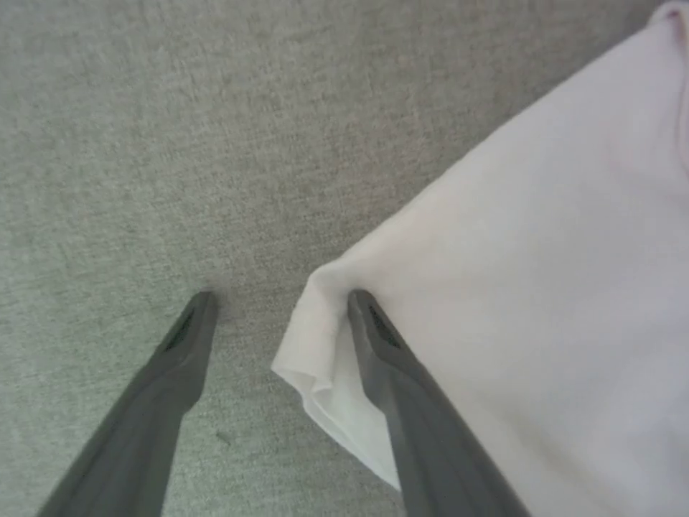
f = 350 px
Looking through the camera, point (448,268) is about 93mm away.
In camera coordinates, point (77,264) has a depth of 88mm.
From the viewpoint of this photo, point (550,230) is 95mm away.
